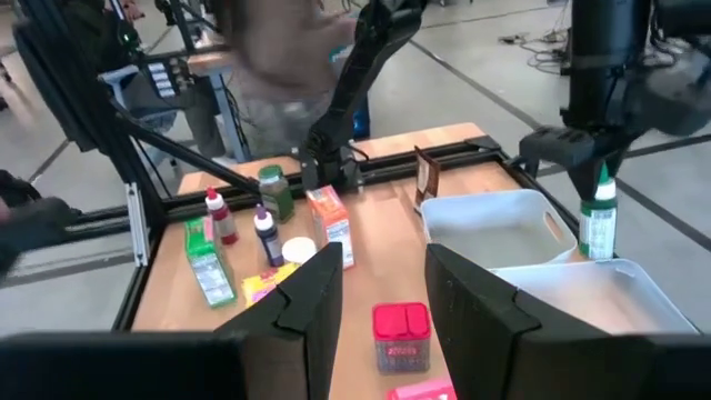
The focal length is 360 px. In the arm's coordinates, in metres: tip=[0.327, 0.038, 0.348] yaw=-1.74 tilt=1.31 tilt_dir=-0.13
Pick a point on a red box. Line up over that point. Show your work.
Red box: at (401, 320)
Where the gripper would land: below the picture
Gap right in the picture ≈ 0.008 m
Gap up in the picture ≈ 0.176 m
Picture right, in the arm's axes = (cos(yaw), sin(yaw)) = (cos(-1.74), sin(-1.74)) = (-0.168, -0.986)
Picture up, in the arm's axes = (-sin(yaw), cos(yaw)) = (0.986, -0.168)
Move = gap right × picture right + gap up × picture up = 0.008 × (-0.168, -0.986) + 0.176 × (0.986, -0.168) = (0.172, -0.037) m
Goal = tip + move = (0.327, 0.038) + (0.172, -0.037) = (0.499, 0.001) m
Length of the move = √(0.172² + (-0.037)²) = 0.176 m
Lined up before the move (within 0.02 m)? 0.176 ≥ 0.02, so no
